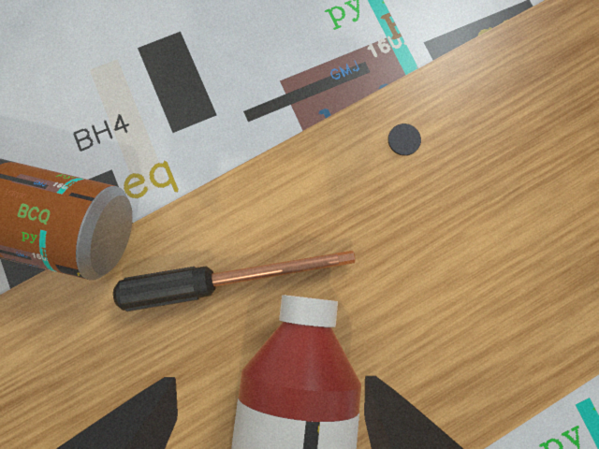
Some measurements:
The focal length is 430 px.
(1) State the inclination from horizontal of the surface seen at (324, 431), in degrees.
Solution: approx. 22°
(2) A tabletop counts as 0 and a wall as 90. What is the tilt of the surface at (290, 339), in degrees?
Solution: approx. 43°
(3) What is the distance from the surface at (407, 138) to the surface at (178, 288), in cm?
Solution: approx. 17 cm
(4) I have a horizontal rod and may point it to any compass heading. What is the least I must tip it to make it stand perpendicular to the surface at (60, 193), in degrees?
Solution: approx. 59°
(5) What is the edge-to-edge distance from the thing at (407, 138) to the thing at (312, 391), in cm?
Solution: approx. 10 cm
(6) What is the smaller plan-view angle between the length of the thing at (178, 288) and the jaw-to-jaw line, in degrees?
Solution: approx. 9°
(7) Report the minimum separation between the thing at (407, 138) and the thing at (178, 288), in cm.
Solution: approx. 7 cm
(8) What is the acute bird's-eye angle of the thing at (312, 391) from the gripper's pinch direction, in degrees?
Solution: approx. 83°
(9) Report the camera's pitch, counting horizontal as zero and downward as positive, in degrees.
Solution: approx. 81°
